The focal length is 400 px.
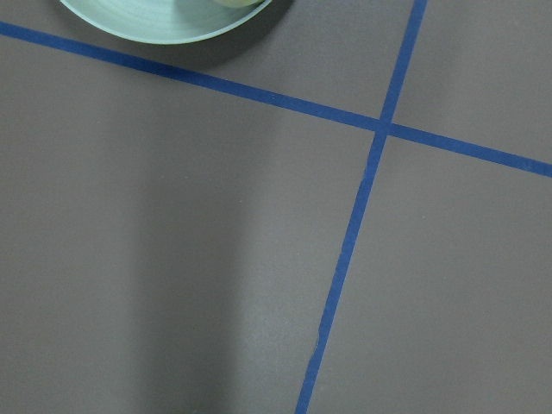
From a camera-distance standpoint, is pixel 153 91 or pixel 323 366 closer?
pixel 153 91

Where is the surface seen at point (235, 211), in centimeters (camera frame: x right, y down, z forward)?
(-3.5, 0.5, 33.6)

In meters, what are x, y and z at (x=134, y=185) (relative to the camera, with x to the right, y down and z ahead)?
(-0.120, -0.017, 0.336)

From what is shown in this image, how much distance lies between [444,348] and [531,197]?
14.7cm

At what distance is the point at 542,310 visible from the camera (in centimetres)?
34.0

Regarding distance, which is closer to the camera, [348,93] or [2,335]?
[348,93]

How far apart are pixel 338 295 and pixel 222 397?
0.455 feet

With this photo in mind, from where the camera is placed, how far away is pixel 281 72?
1.055 feet

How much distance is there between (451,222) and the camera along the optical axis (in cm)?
33.2

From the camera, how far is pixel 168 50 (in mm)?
322

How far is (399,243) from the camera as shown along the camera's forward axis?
0.336 meters

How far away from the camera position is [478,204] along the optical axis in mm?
330

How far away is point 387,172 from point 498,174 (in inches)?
3.56

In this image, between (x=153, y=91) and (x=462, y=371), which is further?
(x=462, y=371)

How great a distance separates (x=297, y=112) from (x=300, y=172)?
49mm

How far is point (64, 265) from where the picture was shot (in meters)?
0.345

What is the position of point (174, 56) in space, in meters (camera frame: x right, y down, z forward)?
(-0.082, -0.121, 0.322)

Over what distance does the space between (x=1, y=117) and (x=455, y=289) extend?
0.410 meters

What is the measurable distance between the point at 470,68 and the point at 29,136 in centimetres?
36.6

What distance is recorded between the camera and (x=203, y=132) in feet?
1.078

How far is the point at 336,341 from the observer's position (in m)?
0.347
